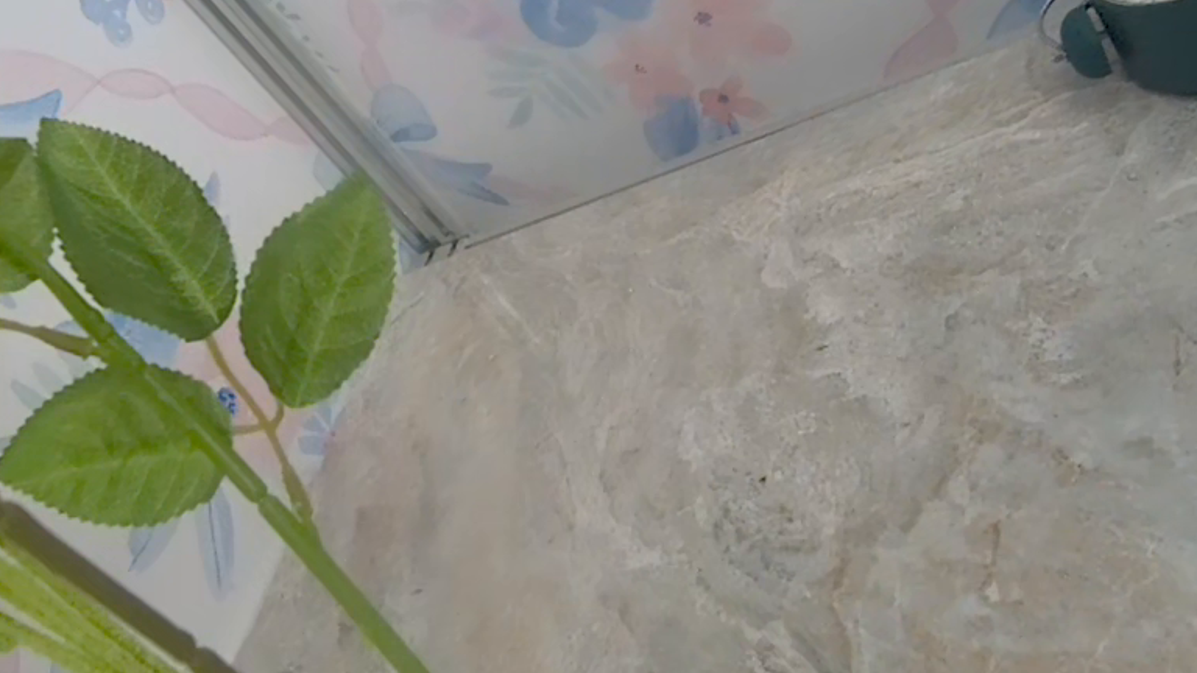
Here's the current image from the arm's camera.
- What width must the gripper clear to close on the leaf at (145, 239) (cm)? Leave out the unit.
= 4.3
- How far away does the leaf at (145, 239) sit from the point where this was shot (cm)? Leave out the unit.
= 23.5
